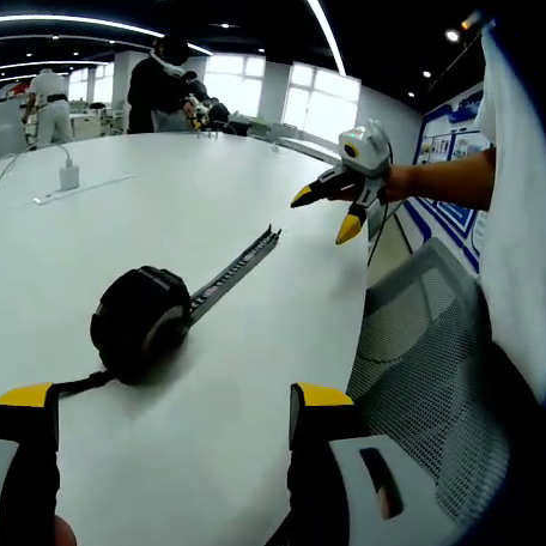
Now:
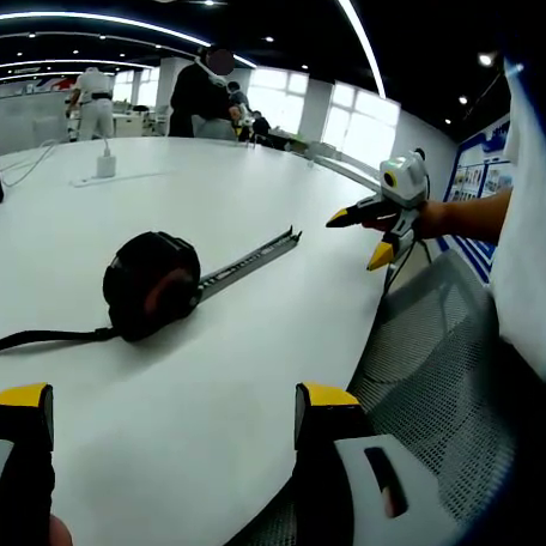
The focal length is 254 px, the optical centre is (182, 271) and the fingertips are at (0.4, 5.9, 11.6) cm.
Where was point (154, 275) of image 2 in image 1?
[147, 319]
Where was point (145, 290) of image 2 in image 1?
[140, 335]
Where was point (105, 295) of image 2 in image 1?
[94, 340]
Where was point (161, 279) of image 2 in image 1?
[154, 322]
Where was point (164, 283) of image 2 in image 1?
[158, 325]
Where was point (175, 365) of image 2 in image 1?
[174, 397]
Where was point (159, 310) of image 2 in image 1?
[155, 349]
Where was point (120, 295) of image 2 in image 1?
[113, 342]
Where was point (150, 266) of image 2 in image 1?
[140, 310]
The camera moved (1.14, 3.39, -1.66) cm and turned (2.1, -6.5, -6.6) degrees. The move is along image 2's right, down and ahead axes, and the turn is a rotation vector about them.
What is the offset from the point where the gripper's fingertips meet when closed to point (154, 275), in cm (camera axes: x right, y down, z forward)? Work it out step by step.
Match in image 1: (147, 319)
Lens distortion: small
With the camera's turn undone = (147, 319) rotated by (-2.1, 6.5, 6.6) degrees = (170, 325)
Shift in y = 325 - 275 = 50 px
Pixels from centre = 325 - 271 = 54 px
Depth = (focal length * move down - pixels from centre * move ahead) / shift = (254 * 3.39 - 54 * (-1.66)) / 50 = (861.06 - (-89.64)) / 50 = 950.7 / 50 = 19.0 cm
Right of the camera = (x - centre x) * depth / focal length = (154 - 182) * 19.0 / 254 = -2.1 cm
Down from the camera = (y - centre y) * depth / focal length = (275 - 271) * 19.0 / 254 = 0.3 cm
From the fingertips = (right, down, depth) - fingertips = (-2.1, 0.3, 19.0) - (0.4, 5.9, 11.6) = (-2.5, -5.6, 7.4) cm
Would closing now pinch that exact spot? no
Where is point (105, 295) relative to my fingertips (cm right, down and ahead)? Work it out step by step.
Match in image 1: (94, 340)
Lens distortion: too large to triangulate
Depth ≈ 19.9 cm
Right of the camera ≈ -6.2 cm
Down from the camera ≈ 2.0 cm
From the fingertips = (right, down, depth) - fingertips = (-6.2, 2.0, 19.9) - (0.4, 5.9, 11.6) = (-6.6, -3.9, 8.3) cm
Would closing now pinch that exact spot? no
